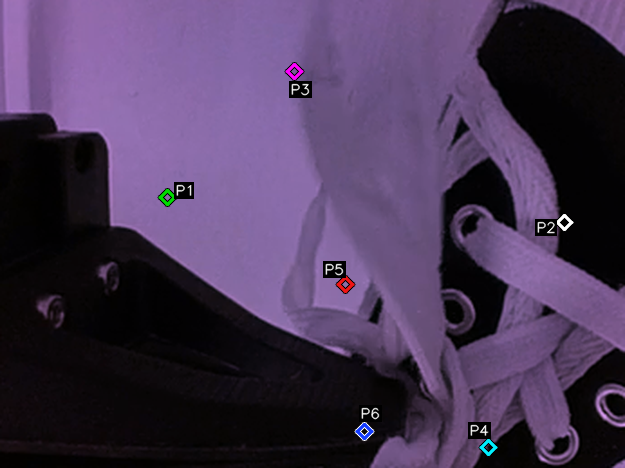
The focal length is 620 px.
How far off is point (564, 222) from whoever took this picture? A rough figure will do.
95 mm.
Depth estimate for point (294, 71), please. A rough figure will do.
208 mm.
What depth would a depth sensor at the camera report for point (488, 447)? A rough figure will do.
108 mm.
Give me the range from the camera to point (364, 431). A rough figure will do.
101 mm.
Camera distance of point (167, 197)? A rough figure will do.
323 mm.
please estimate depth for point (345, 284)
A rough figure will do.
215 mm.
